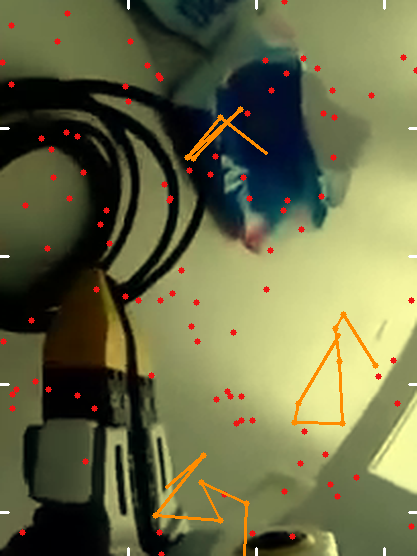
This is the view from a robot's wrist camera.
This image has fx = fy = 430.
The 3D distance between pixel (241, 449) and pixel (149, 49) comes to 0.468 m.
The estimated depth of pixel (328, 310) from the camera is 0.517 m.
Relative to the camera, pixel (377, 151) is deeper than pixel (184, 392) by 0.101 m.
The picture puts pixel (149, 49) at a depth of 0.176 m.
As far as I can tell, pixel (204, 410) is 0.381 m from the camera.
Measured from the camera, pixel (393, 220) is 0.602 m away.
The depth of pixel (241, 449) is 0.511 m.
